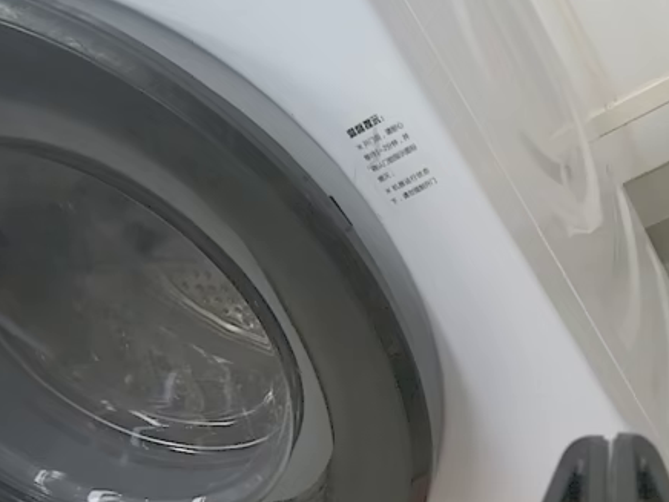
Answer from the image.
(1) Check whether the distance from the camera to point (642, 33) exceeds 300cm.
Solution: no
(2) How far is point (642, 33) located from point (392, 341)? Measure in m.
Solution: Just about 0.991m.
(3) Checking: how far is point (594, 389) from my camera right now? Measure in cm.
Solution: It's roughly 45.2cm from the lens.
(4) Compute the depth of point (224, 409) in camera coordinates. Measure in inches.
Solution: Its depth is about 24.2in.
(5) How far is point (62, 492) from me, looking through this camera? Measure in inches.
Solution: Depth: 25.9in.
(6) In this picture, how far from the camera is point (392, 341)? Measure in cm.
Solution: That's 43.0cm.
